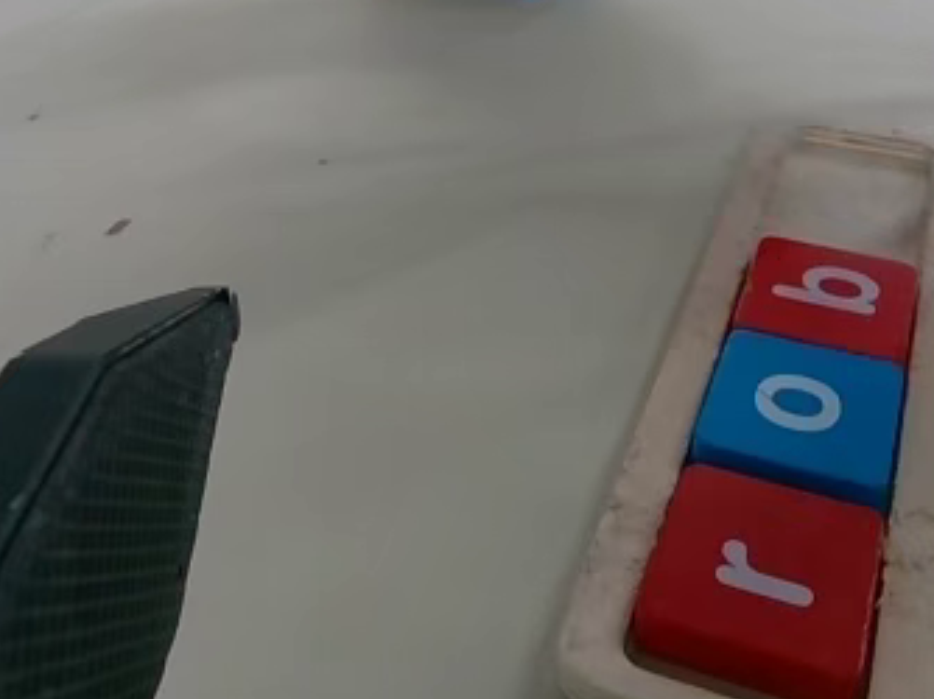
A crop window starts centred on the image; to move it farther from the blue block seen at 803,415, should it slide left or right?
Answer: left
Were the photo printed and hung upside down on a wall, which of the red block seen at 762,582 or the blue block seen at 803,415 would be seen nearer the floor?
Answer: the blue block
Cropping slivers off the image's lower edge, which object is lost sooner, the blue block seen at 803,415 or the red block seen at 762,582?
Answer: the red block
